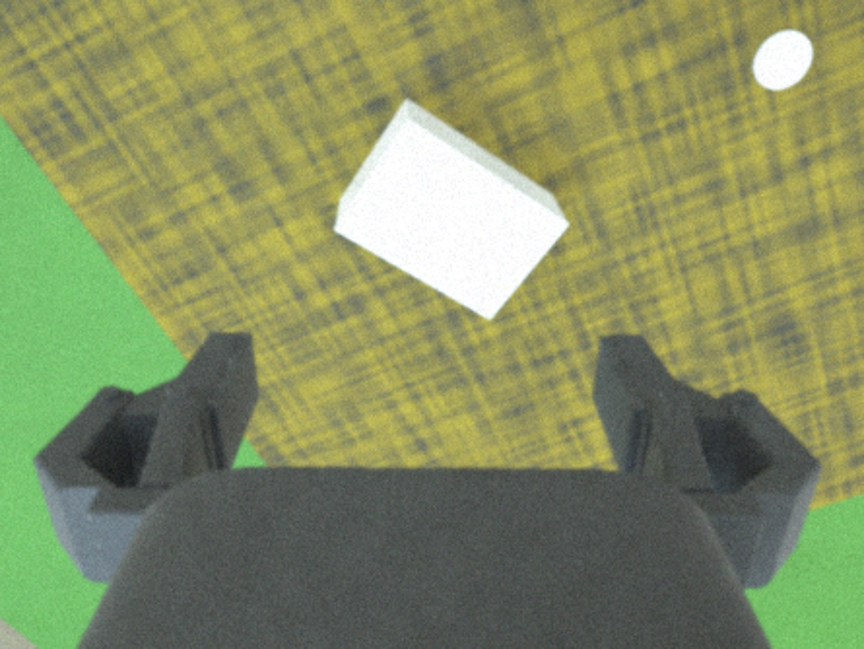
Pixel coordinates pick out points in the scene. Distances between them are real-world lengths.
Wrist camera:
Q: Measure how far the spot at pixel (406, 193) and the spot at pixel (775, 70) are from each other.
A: 14.9 centimeters
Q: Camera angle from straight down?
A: 33 deg
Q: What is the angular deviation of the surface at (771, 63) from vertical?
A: 90 deg
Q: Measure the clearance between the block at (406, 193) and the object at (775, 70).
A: 8.8 centimeters
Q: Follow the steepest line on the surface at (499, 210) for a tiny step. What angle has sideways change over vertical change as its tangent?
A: 90 deg
